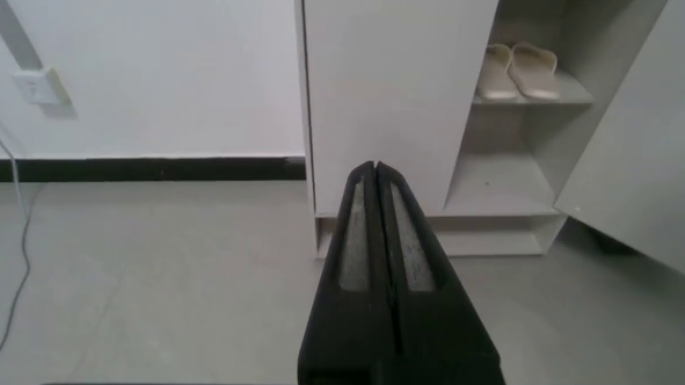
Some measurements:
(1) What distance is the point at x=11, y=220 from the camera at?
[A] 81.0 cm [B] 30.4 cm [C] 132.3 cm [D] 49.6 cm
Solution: [A] 81.0 cm
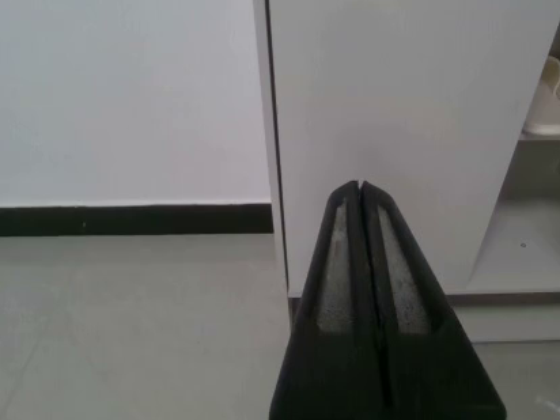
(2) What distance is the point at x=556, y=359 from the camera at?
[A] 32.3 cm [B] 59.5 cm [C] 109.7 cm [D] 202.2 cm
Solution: [B] 59.5 cm
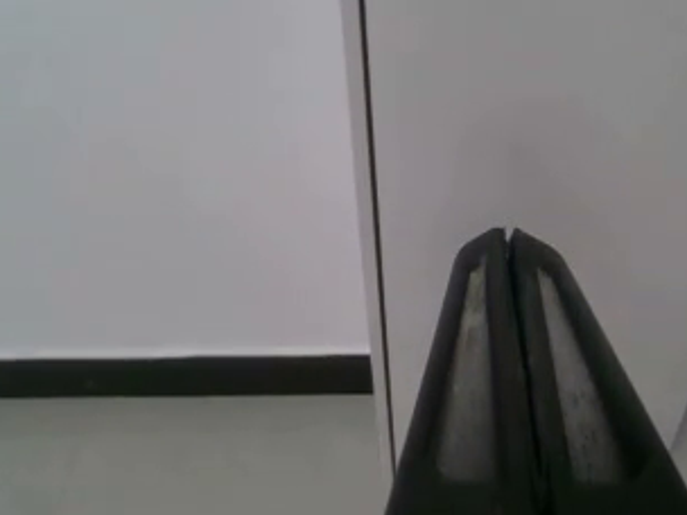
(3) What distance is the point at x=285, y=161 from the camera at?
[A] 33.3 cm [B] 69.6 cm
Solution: [B] 69.6 cm
